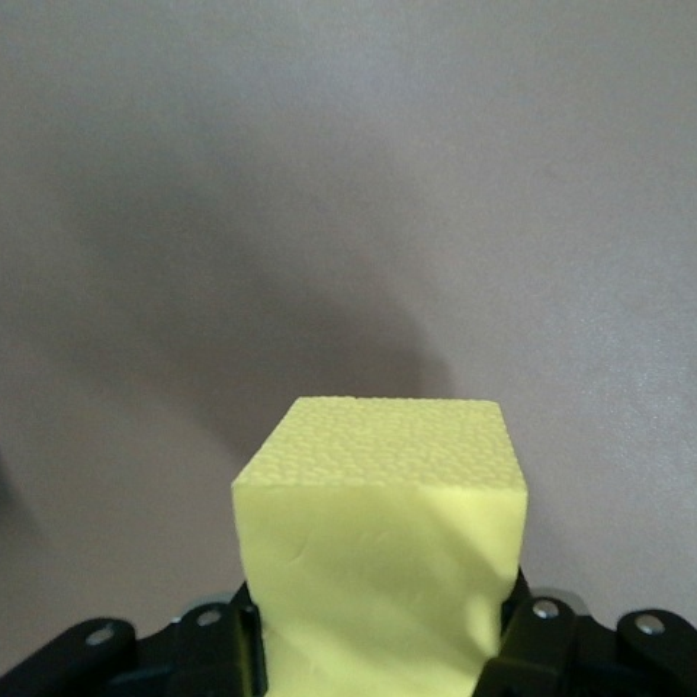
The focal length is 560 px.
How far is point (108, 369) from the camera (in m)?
0.222
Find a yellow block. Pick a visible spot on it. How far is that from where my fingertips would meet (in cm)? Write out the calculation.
Where the fingertips would meet: pixel (391, 555), depth ≈ 16.4 cm
Yellow block: pixel (382, 507), depth ≈ 11.2 cm
Ahead = object depth - fingertip depth = 11.2 - 16.4 = -5.2 cm
Right of the fingertips ≈ 0.2 cm
Down from the fingertips ≈ -2.9 cm
Total distance = √(ahead² + right² + down²) = √((-5.2)² + 0.2² + (-2.9)²) = 6.0 cm
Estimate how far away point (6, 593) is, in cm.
23.9
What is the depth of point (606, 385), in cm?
21.4
